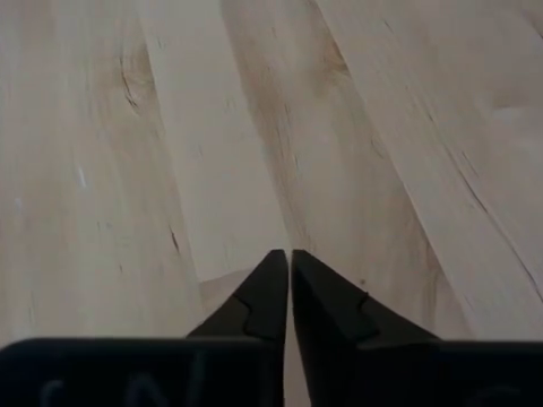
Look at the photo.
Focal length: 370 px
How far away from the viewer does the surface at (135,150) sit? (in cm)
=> Around 16.4 cm
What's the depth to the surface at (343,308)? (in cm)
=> Around 6.9 cm
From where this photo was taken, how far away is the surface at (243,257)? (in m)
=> Around 0.145 m
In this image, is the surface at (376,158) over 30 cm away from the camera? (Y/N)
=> N
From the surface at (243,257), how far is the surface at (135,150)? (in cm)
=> Around 7.1 cm
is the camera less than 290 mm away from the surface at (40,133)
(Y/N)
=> Y
